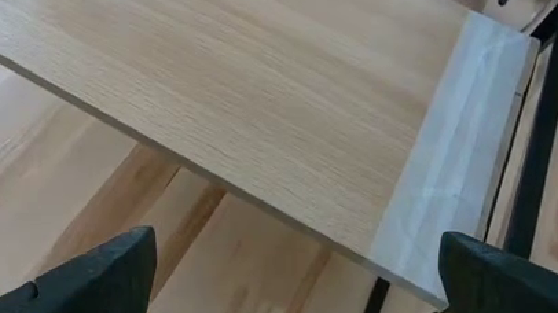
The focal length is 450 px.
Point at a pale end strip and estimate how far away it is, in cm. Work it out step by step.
Pixel: (454, 159)
Edges: (417, 142), (498, 176)
Size in pixels = √((498 − 417)² + (176 − 142)²) = 88 px
True size ≈ 4.6 cm
Depth = focal length × true size / size in pixels = 450 × 4.6 / 88 = 23.5 cm
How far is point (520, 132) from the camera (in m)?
0.25
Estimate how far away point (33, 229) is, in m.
0.33
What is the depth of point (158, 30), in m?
0.25
